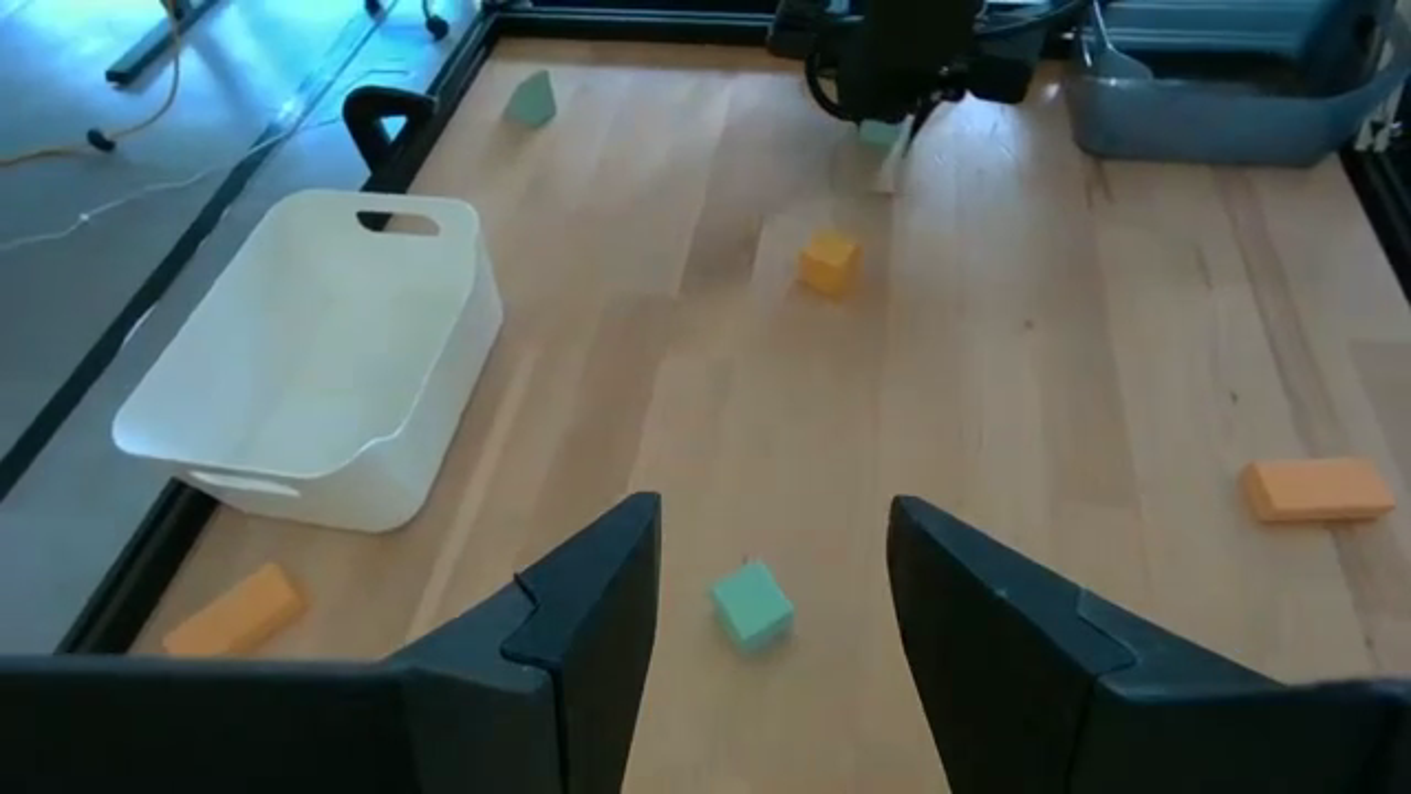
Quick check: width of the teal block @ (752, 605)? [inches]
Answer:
1.3in
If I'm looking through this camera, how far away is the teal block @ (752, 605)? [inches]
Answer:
13.6in
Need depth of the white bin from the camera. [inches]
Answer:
18.3in
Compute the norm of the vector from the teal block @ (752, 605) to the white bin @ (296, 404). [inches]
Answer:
13.0in
